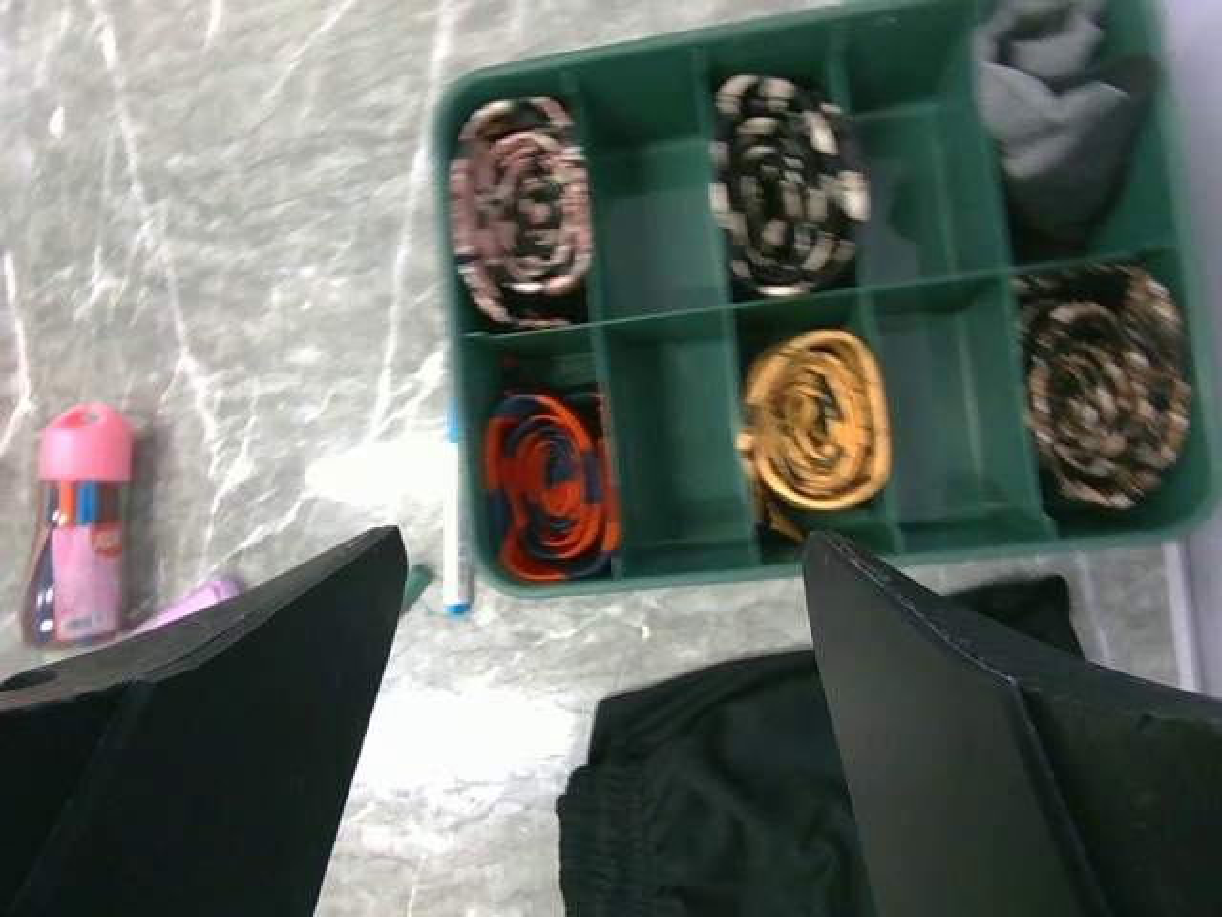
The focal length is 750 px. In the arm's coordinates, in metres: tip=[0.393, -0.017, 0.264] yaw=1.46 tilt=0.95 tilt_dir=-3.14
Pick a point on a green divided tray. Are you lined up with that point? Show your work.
Green divided tray: pixel (669, 342)
Going straight down, the gripper lands at: (693, 519)
Offset right in the picture: about -0.012 m
Offset up in the picture: about 0.092 m
Picture right, in the arm's axes = (cos(yaw), sin(yaw)) = (cos(1.46), sin(1.46)) = (0.111, 0.994)
Picture up, in the arm's axes = (-sin(yaw), cos(yaw)) = (-0.994, 0.111)
Move = offset right * picture right + offset up * picture up = -0.012 * (0.111, 0.994) + 0.092 * (-0.994, 0.111) = (-0.093, -0.002) m
Target = tip + move = (0.393, -0.017) + (-0.093, -0.002) = (0.300, -0.019) m
Distance to move = sqrt((-0.093)^2 + (-0.002)^2) = 0.093 m
Lined up (within 0.02 m)? 0.093 >= 0.02, so no
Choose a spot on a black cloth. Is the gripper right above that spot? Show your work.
Black cloth: pixel (707, 807)
Going straight down, the gripper lands at: (693, 519)
Offset right in the picture: about 0.009 m
Offset up in the picture: about -0.135 m
Picture right, in the arm's axes = (cos(yaw), sin(yaw)) = (cos(1.46), sin(1.46)) = (0.111, 0.994)
Picture up, in the arm's axes = (-sin(yaw), cos(yaw)) = (-0.994, 0.111)
Move = offset right * picture right + offset up * picture up = 0.009 * (0.111, 0.994) + (-0.135) * (-0.994, 0.111) = (0.135, -0.006) m
Target = tip + move = (0.393, -0.017) + (0.135, -0.006) = (0.528, -0.023) m
Distance to move = sqrt(0.135^2 + (-0.006)^2) = 0.135 m
Lined up (within 0.02 m)? 0.135 >= 0.02, so no
